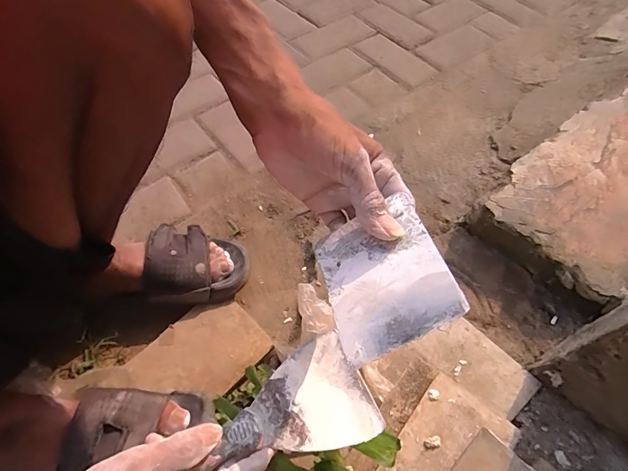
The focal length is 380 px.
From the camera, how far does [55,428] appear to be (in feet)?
1.255

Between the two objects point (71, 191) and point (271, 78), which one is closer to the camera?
point (271, 78)

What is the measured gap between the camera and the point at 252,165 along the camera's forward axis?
0.698m

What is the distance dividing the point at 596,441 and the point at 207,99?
829 mm

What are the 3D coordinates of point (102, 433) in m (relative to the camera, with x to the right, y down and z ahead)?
(-0.218, 0.204, 0.389)

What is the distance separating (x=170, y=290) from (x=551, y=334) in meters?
0.487

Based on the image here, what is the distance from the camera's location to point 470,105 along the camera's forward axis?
0.787m

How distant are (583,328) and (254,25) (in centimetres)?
47.7

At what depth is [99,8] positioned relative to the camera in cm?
20.1

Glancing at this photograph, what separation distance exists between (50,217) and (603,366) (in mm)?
503

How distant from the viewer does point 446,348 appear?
45.8 centimetres

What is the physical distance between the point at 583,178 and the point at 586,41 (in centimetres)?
58.4

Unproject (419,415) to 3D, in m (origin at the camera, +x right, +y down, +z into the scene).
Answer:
(0.104, 0.178, 0.374)

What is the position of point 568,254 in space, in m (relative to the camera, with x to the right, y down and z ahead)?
(0.311, 0.023, 0.463)

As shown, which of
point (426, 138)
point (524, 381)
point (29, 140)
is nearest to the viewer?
point (29, 140)

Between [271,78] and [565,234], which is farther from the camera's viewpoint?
[565,234]

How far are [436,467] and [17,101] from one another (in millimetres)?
433

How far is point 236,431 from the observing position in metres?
0.300

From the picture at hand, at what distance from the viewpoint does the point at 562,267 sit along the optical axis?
0.457m

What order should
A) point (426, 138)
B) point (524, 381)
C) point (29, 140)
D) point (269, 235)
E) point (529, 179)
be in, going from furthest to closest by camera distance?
point (426, 138) > point (269, 235) > point (529, 179) > point (524, 381) > point (29, 140)

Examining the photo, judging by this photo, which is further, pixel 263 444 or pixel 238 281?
pixel 238 281

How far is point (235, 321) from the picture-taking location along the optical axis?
20.33 inches

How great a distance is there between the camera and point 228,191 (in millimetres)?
665
